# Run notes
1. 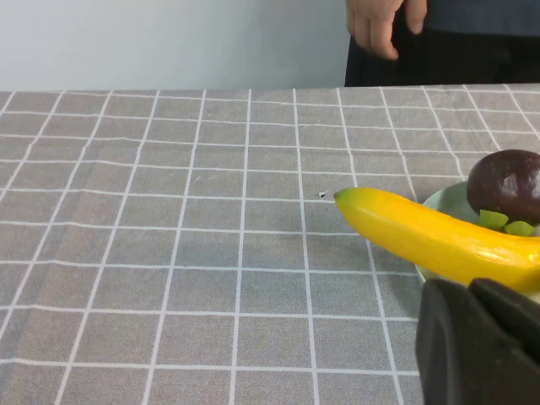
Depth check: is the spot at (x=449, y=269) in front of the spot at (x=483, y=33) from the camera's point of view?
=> Yes.
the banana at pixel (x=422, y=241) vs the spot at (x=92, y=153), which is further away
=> The spot at (x=92, y=153).
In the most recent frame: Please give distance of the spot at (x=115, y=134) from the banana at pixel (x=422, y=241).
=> 30.1 centimetres.
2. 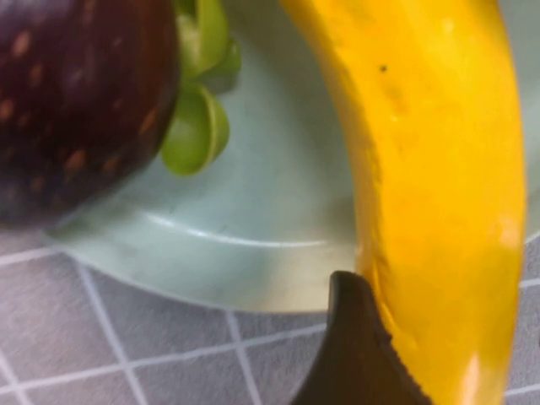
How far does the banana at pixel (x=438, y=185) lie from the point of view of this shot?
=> 9.4 centimetres.
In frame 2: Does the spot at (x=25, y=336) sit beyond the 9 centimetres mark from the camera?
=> Yes.
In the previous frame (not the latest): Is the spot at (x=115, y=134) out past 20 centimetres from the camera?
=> Yes.
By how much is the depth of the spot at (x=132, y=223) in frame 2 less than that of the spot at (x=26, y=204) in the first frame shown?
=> 25.9 centimetres.
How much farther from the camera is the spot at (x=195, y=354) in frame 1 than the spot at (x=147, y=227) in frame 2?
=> 16.6 centimetres.
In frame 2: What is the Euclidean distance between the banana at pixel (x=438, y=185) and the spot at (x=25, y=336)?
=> 14.3 centimetres.
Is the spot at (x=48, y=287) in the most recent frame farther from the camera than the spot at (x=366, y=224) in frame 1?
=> No.
